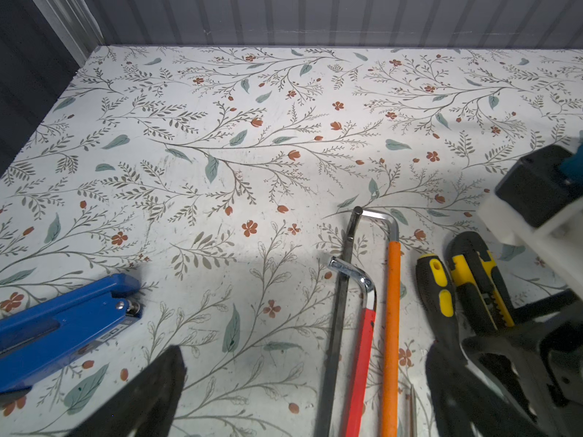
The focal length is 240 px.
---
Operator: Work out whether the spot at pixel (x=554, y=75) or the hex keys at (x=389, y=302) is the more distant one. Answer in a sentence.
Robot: Of the pair the spot at pixel (x=554, y=75) and the hex keys at (x=389, y=302), the one farther out is the spot at pixel (x=554, y=75).
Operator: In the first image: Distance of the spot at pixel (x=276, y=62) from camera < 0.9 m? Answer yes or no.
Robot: Yes
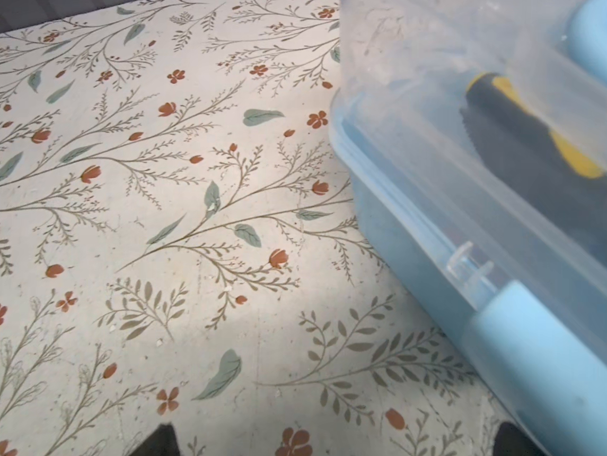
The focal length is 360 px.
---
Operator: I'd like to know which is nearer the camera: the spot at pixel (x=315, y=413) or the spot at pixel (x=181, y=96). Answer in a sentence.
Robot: In the depth comparison of the spot at pixel (x=315, y=413) and the spot at pixel (x=181, y=96), the closer one is the spot at pixel (x=315, y=413).
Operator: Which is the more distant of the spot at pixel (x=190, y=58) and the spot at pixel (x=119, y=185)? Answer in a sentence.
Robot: Comparing the spot at pixel (x=119, y=185) and the spot at pixel (x=190, y=58), the more distant object is the spot at pixel (x=190, y=58).
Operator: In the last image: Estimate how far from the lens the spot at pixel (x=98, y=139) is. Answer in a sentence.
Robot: From where the picture was taken, the spot at pixel (x=98, y=139) is about 0.300 m away.
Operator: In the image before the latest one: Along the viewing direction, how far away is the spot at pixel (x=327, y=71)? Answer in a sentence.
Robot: In camera coordinates, the spot at pixel (x=327, y=71) has a depth of 0.386 m.
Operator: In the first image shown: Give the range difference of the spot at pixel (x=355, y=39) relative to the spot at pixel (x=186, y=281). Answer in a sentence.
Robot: The depth offset of the spot at pixel (x=355, y=39) relative to the spot at pixel (x=186, y=281) is 0.223 m.
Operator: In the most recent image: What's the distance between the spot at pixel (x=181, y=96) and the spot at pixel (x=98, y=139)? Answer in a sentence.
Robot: The spot at pixel (x=181, y=96) and the spot at pixel (x=98, y=139) are 0.071 m apart.
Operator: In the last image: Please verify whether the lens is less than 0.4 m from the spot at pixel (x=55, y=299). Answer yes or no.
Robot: Yes
